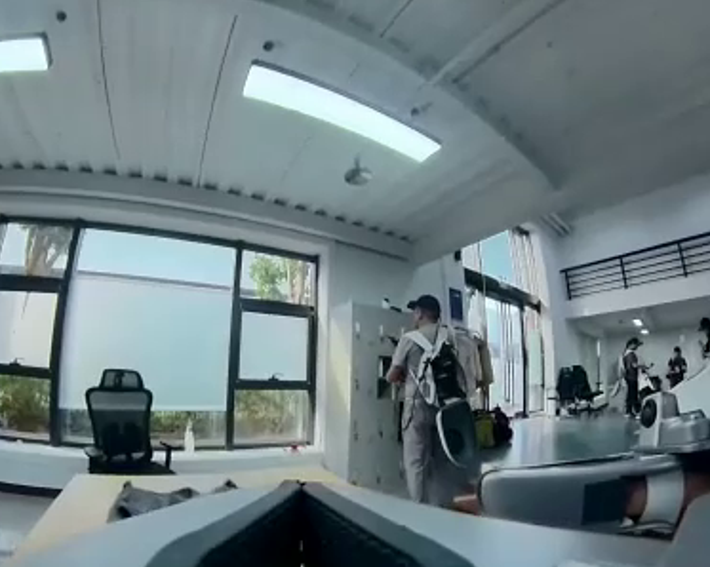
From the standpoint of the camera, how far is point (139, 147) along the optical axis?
1.82 meters

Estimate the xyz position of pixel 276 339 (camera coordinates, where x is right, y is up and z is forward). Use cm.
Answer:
(-80.3, -57.3, 285.4)

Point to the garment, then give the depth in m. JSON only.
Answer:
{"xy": [158, 497], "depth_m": 0.546}

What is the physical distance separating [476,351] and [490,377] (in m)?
0.38

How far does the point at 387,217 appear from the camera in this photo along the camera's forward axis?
3228mm

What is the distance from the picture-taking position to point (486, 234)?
2.95m

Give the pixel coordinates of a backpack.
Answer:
[433,394]

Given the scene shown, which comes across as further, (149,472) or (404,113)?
(404,113)

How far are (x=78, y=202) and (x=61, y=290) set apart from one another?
813mm

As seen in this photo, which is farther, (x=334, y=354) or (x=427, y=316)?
(x=334, y=354)

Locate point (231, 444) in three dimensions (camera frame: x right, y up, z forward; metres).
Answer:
(-1.133, -1.500, 2.230)

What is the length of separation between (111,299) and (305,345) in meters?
2.03

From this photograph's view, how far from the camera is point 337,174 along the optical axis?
2493 millimetres

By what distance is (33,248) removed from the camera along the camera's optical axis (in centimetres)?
171.6

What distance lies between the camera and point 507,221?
2691mm

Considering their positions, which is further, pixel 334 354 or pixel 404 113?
pixel 334 354

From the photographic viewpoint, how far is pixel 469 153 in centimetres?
222.5

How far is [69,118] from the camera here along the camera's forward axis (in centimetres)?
133.8

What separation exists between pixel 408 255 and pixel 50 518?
3.81m
